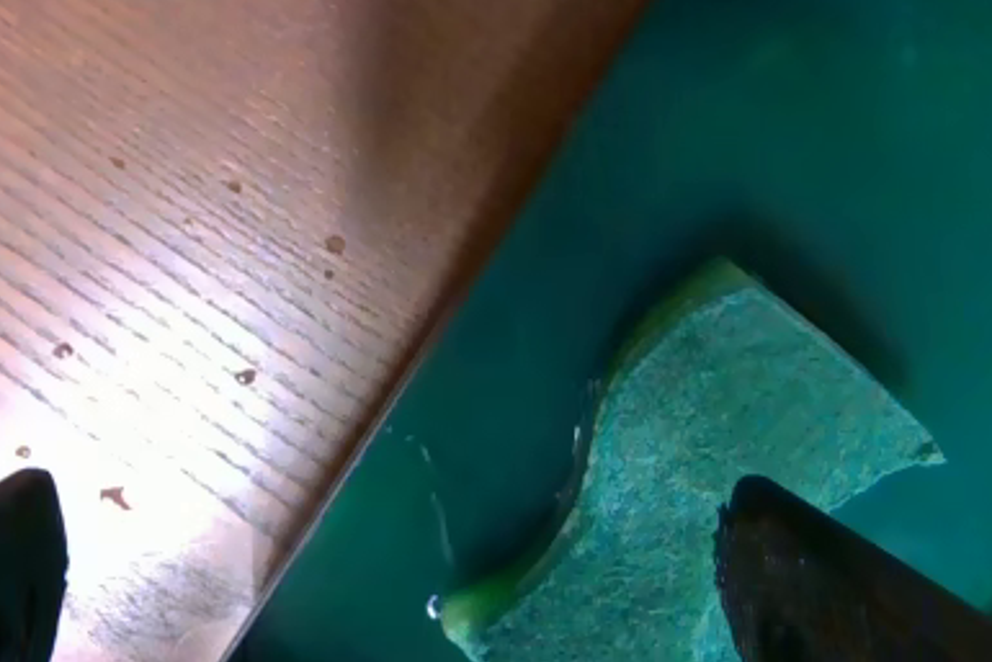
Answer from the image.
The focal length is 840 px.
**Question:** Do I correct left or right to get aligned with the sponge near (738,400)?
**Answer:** right

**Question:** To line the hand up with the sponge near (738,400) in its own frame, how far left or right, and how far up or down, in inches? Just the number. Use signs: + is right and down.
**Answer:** [3.2, 2.0]

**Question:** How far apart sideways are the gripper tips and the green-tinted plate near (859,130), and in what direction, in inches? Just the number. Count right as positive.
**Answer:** 4.8

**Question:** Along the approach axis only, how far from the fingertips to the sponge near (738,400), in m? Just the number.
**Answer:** 0.088

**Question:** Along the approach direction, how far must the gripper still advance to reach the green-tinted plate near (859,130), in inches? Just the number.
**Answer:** 5.3

